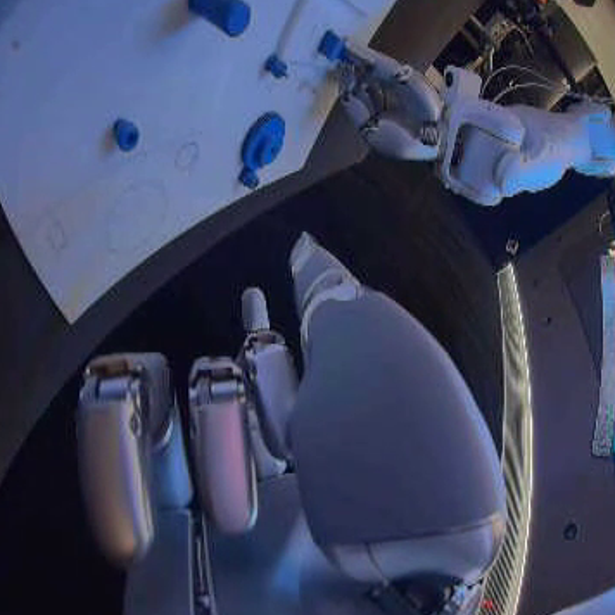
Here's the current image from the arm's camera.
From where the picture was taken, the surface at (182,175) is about 18.9 cm away.
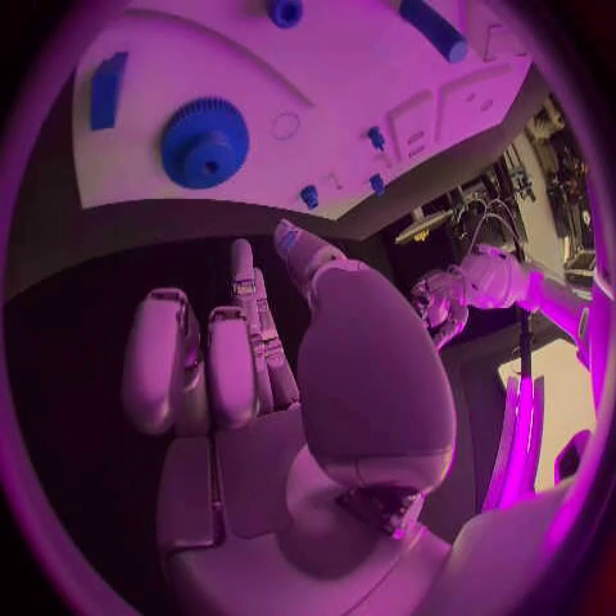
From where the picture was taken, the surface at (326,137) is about 13.4 cm away.
